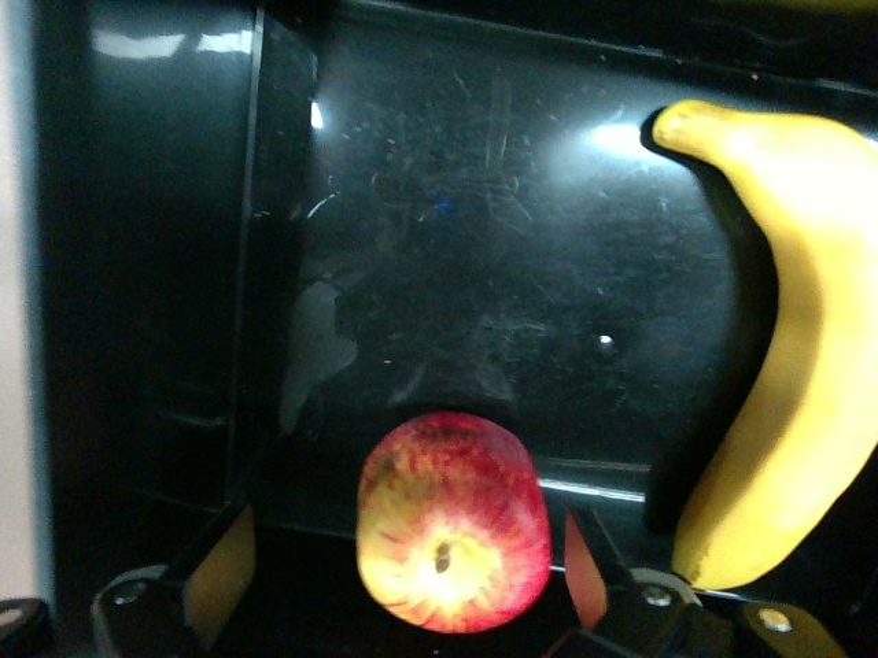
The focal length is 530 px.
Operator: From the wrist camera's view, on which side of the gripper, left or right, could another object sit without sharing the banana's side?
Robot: Left.
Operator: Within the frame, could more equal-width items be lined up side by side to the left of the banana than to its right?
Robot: Yes.
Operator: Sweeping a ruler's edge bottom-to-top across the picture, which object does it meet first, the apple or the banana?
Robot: The apple.
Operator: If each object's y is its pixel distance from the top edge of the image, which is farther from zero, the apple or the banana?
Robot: The apple.
